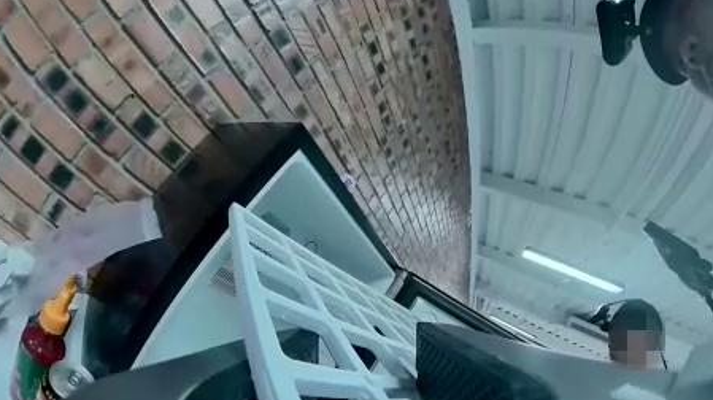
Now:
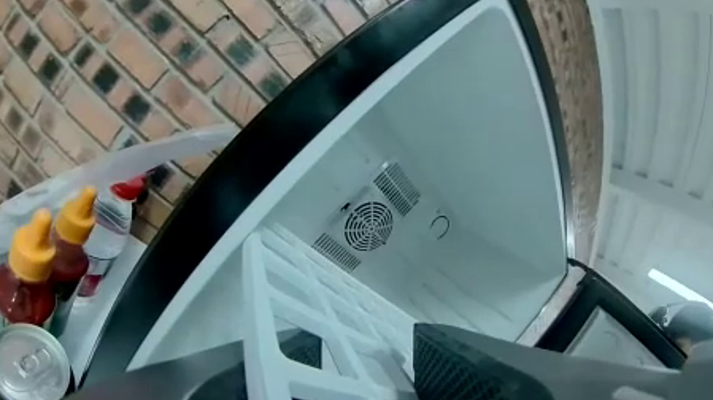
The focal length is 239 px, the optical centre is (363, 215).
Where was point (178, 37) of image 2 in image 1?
[92, 114]
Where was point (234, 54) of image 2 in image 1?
[139, 128]
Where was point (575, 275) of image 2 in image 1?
[401, 276]
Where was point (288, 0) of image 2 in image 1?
[181, 79]
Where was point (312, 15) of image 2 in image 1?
[201, 91]
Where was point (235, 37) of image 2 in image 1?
[139, 113]
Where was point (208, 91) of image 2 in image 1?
[120, 159]
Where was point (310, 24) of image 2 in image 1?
[200, 99]
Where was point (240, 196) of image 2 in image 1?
[183, 277]
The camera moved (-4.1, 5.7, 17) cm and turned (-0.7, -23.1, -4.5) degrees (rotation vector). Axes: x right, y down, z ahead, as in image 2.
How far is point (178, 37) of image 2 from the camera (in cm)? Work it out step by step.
Same point in image 1: (92, 114)
Lens distortion: too large to triangulate
Estimated depth ~ 26.3 cm
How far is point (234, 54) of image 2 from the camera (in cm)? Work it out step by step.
Same point in image 1: (139, 128)
Lens distortion: too large to triangulate
Estimated depth ~ 31.3 cm
